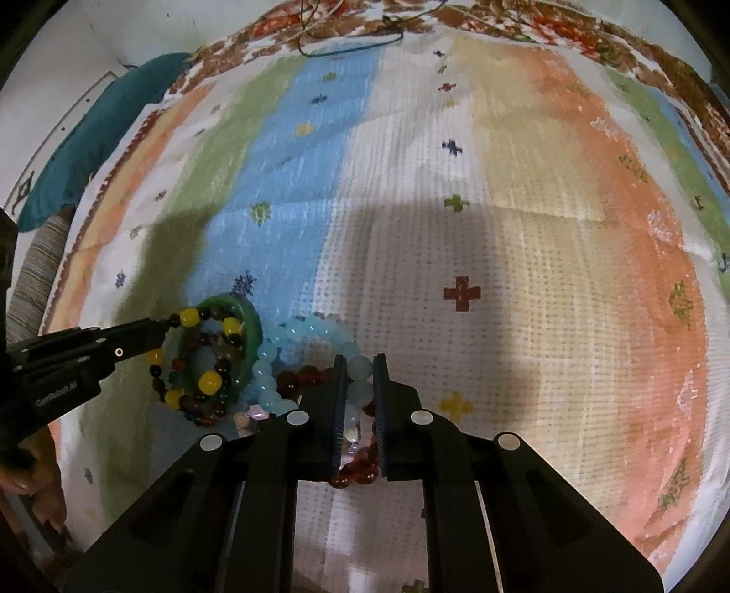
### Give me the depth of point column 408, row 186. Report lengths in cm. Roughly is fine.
Approx. 18 cm

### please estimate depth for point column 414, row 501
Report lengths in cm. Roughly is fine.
Approx. 11 cm

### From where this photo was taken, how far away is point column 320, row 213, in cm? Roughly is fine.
Approx. 18 cm

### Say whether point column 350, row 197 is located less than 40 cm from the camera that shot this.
Yes

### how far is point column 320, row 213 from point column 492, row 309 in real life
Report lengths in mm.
Approx. 125 mm

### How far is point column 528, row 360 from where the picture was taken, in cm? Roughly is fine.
Approx. 12 cm

